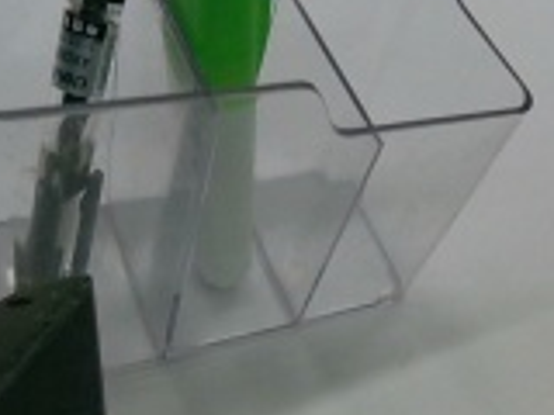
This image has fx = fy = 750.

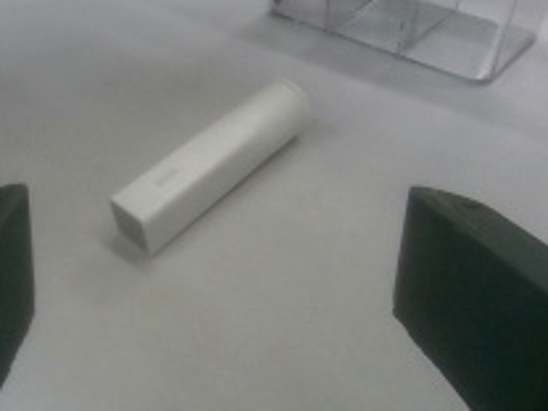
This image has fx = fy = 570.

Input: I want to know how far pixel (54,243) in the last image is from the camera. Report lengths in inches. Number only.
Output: 8.1
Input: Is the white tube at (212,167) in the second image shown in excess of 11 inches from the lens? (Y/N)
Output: N
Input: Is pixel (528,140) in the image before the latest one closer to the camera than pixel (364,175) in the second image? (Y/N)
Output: N
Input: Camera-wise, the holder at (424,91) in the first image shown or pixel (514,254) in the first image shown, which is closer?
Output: holder at (424,91) in the first image shown
